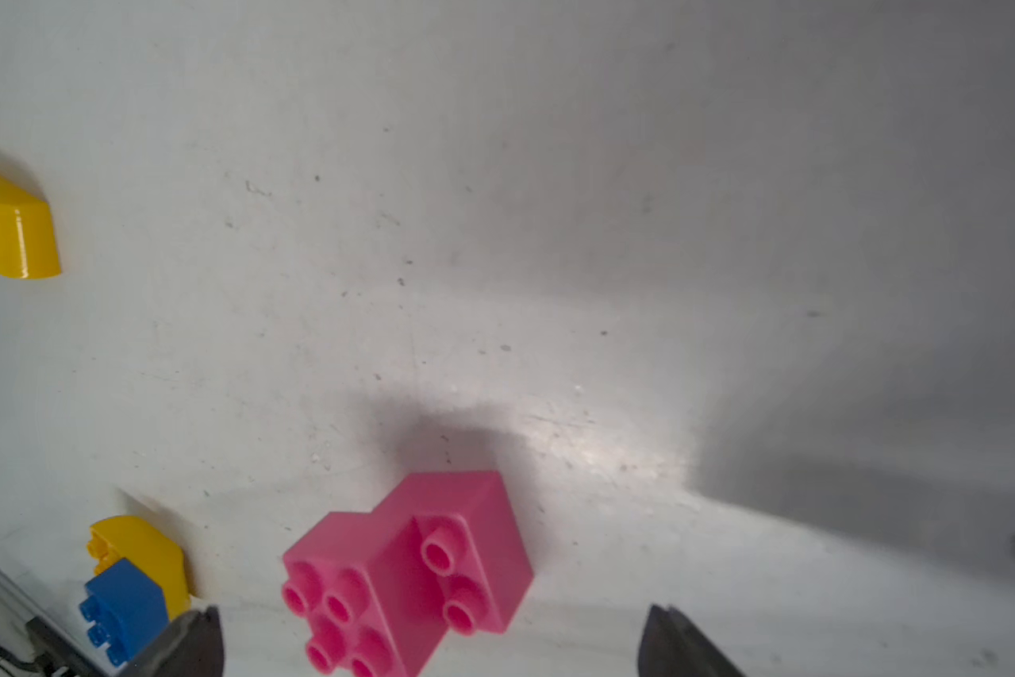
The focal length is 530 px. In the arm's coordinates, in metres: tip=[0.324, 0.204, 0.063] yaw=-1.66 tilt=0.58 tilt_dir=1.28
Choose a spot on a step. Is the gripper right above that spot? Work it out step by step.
Step: at (406, 573)
Going straight down, the gripper lands at: (540, 491)
Error right in the image ~ -0.022 m
Error up in the image ~ -0.014 m
Image right, in the arm's axes = (cos(yaw), sin(yaw)) = (cos(-1.66), sin(-1.66)) = (-0.089, -0.996)
Image up, in the arm's axes = (-sin(yaw), cos(yaw)) = (0.996, -0.089)
Move = error right * image right + error up * image up = -0.022 * (-0.089, -0.996) + (-0.014) * (0.996, -0.089) = (-0.012, 0.023) m
New position = tip + move = (0.324, 0.204) + (-0.012, 0.023) = (0.312, 0.227) m
Distance to move = sqrt((-0.012)**2 + 0.023**2) = 0.026 m
Lined up (within 0.02 m)? 0.026 >= 0.02, so no
